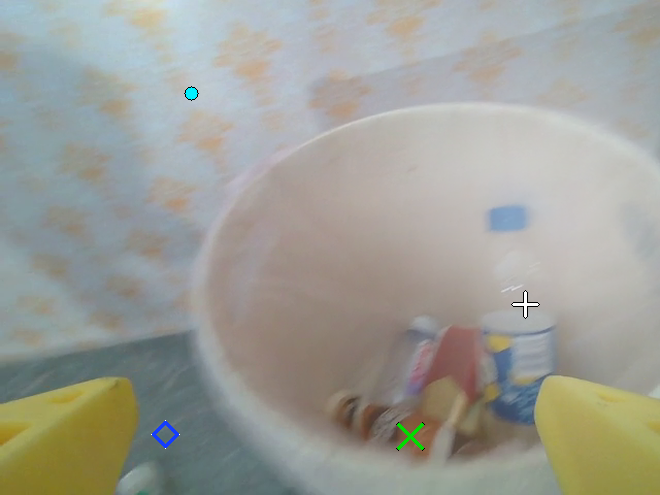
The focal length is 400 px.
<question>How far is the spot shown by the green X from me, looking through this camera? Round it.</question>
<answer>About 32 cm.</answer>
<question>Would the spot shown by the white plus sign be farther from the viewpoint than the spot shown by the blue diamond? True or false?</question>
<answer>False.</answer>
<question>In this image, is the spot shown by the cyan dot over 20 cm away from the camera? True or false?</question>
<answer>True.</answer>
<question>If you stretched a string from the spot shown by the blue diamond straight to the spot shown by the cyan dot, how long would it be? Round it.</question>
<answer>About 40 cm.</answer>
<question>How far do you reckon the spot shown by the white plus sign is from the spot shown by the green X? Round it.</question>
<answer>About 14 cm.</answer>
